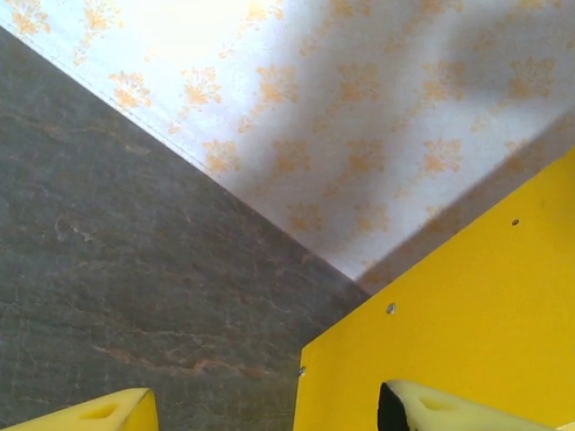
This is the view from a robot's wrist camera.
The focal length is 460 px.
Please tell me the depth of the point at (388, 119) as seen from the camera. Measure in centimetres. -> 56.7 centimetres
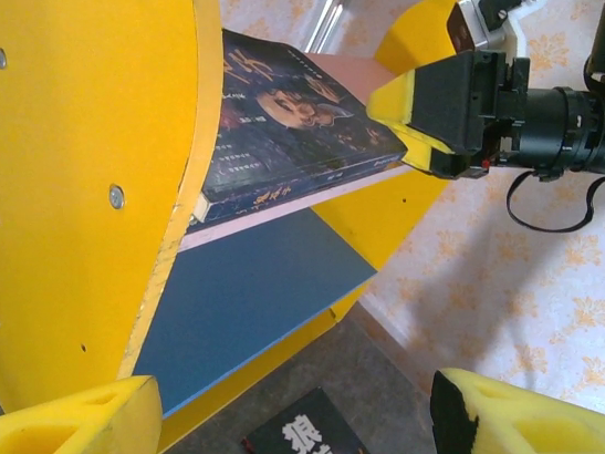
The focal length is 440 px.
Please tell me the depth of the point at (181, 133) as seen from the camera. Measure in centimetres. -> 16.8 centimetres
